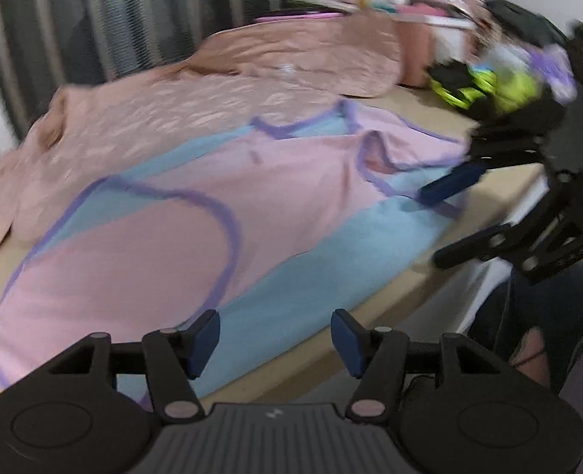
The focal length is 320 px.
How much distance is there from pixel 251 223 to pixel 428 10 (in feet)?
1.873

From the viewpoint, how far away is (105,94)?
637 mm

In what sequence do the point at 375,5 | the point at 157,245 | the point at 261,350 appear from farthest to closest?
the point at 375,5 → the point at 157,245 → the point at 261,350

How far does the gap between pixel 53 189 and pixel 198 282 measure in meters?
0.289

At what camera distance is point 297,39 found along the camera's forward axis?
0.658 meters

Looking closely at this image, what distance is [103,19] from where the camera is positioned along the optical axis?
0.572 metres

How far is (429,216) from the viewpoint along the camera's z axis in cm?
25.7

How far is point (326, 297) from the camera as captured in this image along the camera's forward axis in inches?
8.09

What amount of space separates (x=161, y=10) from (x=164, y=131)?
20.82 inches

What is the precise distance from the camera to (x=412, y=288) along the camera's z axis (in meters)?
0.206

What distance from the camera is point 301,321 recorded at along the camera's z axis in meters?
0.193

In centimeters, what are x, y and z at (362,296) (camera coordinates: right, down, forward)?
(4.7, 3.9, 20.4)

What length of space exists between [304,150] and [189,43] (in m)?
0.685

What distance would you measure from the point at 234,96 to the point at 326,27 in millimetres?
308

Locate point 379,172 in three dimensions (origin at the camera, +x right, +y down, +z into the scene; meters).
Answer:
(0.088, -0.064, 0.310)

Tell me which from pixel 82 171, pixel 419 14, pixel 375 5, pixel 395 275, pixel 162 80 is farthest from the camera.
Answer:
pixel 162 80

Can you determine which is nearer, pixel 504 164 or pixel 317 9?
pixel 504 164

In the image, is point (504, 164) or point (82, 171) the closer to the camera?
point (504, 164)

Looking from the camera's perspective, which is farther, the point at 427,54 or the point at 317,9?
the point at 317,9

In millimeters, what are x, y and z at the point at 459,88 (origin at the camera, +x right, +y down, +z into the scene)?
(292, -254, 454)

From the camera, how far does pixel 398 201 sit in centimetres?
27.4

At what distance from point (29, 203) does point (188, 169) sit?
0.744ft

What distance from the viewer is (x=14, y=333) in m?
0.187
